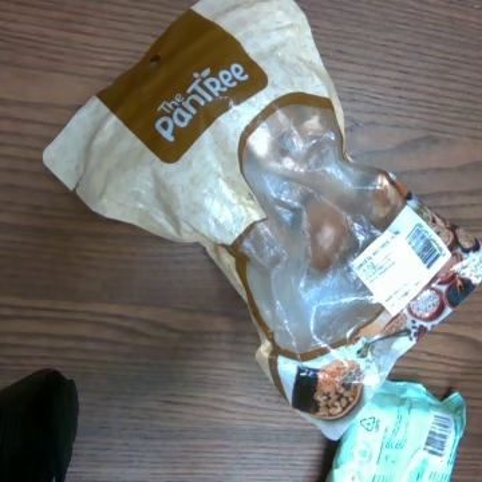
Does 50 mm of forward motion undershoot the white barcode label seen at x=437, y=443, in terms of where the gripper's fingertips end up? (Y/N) Y.
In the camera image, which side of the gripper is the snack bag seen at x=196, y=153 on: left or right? Left.
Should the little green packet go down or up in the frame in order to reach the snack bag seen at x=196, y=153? Up.
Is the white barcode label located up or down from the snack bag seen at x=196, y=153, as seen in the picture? Down.
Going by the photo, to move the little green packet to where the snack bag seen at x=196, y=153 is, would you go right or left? Left.
